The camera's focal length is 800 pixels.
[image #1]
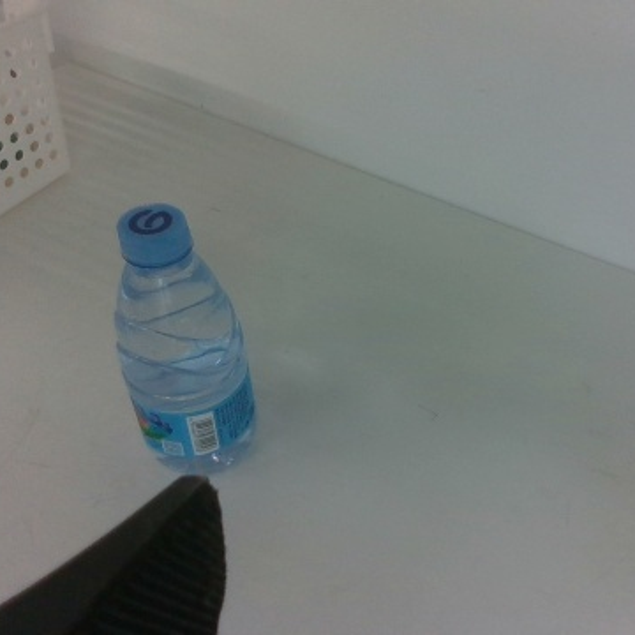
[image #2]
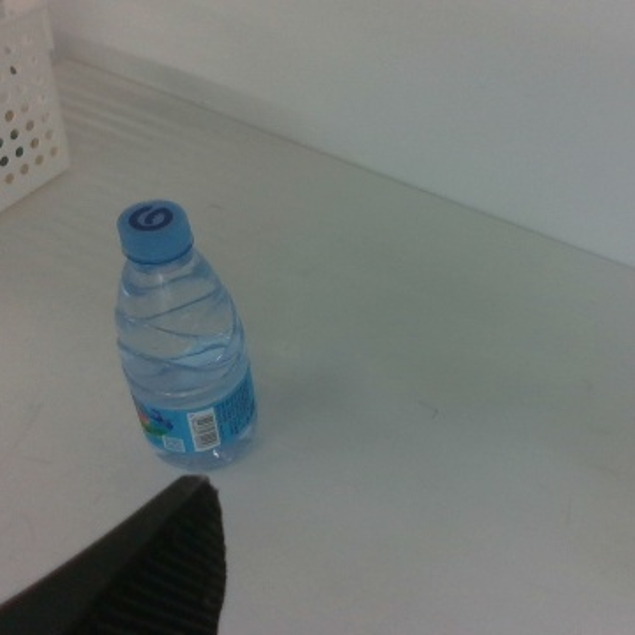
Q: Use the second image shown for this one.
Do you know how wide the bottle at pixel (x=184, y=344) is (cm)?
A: 6.1
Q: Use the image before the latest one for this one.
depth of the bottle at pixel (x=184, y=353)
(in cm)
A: 39.7
